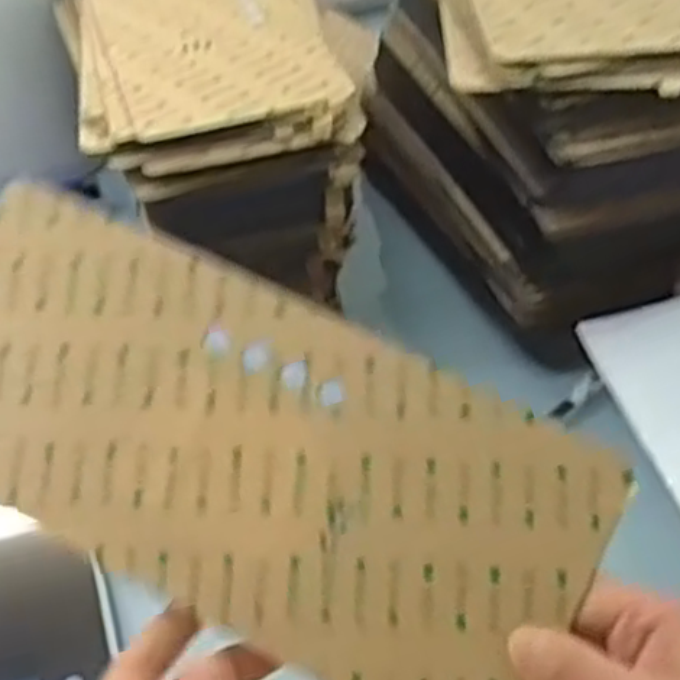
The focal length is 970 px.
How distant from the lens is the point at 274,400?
1.268ft

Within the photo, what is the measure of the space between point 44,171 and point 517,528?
0.637 metres

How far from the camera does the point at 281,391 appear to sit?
38.7 cm

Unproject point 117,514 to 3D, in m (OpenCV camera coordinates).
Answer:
(-0.087, 0.068, 0.373)

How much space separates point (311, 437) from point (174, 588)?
3.09 inches

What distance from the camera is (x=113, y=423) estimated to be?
0.386 m

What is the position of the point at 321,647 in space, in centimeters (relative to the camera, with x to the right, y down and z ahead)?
(-0.7, 11.4, 35.6)

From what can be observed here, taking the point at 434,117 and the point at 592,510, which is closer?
the point at 592,510

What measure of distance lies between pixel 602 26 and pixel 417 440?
0.987 ft

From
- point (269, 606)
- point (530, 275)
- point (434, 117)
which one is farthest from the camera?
point (434, 117)

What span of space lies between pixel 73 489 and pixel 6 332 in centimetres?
7.6

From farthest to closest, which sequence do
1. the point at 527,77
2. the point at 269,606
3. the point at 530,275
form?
the point at 530,275
the point at 527,77
the point at 269,606

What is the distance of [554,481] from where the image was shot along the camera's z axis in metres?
0.379

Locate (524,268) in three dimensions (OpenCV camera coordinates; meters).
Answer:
(0.116, -0.045, 0.625)

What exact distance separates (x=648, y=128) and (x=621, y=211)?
0.167 feet

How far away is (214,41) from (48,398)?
0.316 m

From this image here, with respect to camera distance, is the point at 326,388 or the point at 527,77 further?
the point at 527,77

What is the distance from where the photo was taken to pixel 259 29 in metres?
0.629

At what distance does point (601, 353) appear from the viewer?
22.59 inches

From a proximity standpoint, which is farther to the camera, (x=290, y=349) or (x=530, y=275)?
(x=530, y=275)

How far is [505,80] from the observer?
54.0cm

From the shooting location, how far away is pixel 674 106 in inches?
21.66

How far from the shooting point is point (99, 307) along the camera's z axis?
0.401 meters
